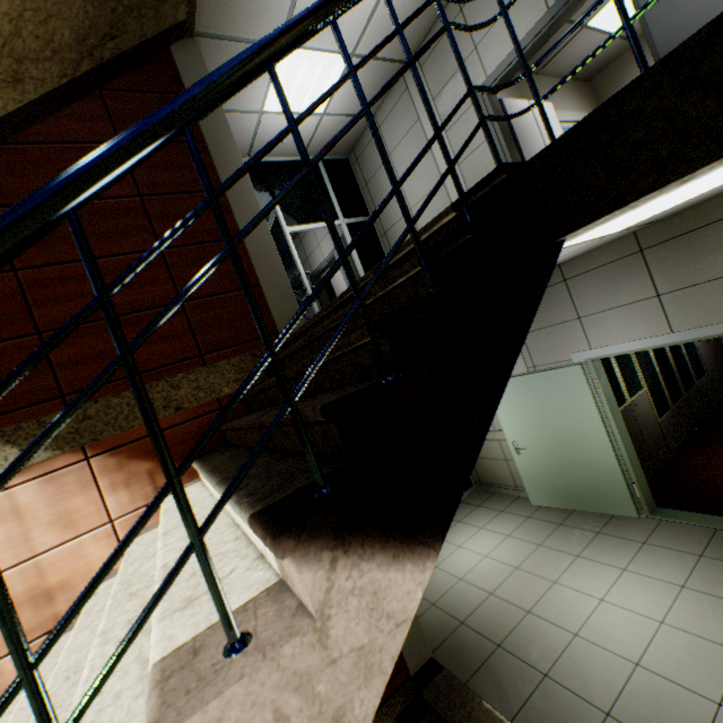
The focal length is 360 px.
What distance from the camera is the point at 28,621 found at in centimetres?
240

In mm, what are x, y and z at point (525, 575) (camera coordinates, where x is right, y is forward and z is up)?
(1938, 4262, -2524)

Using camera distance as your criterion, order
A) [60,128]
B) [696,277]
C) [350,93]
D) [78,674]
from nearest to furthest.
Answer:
1. [78,674]
2. [60,128]
3. [696,277]
4. [350,93]

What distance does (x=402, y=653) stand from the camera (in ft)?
11.6

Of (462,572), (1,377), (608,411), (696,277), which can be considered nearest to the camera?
(1,377)

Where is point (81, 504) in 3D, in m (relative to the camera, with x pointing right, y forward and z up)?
(-2.03, 2.63, -1.04)

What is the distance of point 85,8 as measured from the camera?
259cm

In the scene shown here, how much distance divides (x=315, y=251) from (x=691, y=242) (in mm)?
7310

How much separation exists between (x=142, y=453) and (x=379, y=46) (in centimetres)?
302

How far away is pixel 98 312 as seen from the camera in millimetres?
2889

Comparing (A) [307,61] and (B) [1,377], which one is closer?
(B) [1,377]

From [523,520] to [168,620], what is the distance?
5.57m

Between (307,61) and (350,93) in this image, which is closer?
(307,61)

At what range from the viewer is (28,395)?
260cm

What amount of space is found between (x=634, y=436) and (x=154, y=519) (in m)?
5.82

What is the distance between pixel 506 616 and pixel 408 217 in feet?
14.3

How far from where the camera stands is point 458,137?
4.93m

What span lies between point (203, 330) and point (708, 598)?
507cm

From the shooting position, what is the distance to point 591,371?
14.6ft

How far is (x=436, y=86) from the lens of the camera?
4957 mm

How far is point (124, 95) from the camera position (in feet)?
10.8

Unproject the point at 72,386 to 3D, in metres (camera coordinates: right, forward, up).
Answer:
(-2.18, 2.73, -0.19)

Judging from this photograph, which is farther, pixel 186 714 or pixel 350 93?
pixel 350 93
